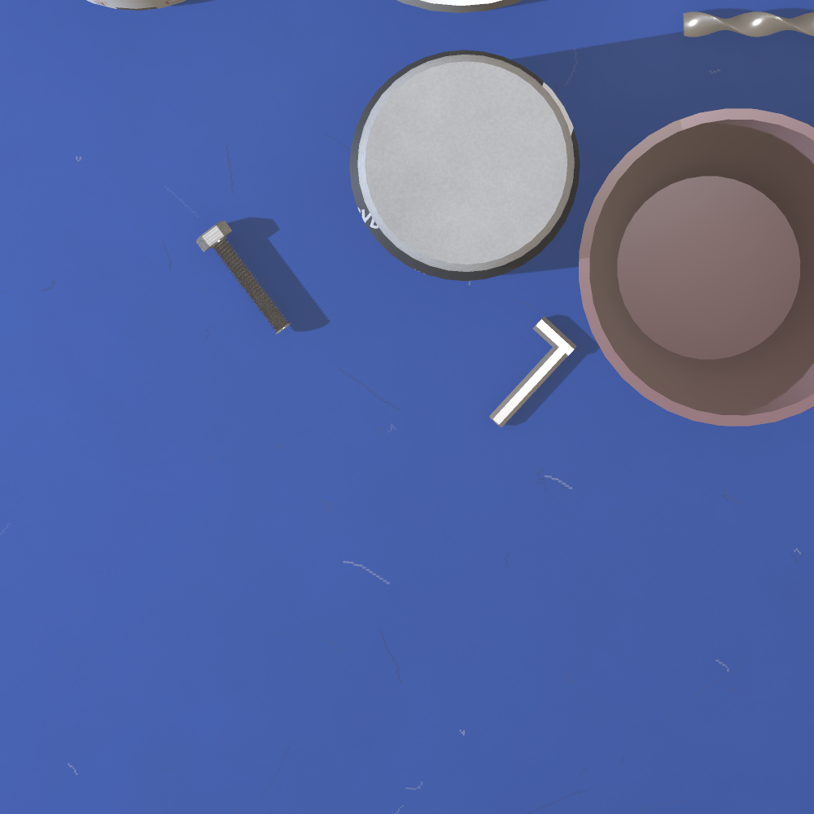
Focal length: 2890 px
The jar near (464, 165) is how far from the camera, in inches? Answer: I'd estimate 30.6 in.
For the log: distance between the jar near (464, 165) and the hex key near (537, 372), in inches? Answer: 4.4 in or so.
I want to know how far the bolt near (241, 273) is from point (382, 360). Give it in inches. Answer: They're about 2.0 in apart.
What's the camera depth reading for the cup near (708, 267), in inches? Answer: About 34.3 in.
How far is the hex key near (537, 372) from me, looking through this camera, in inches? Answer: Looks like 34.3 in.
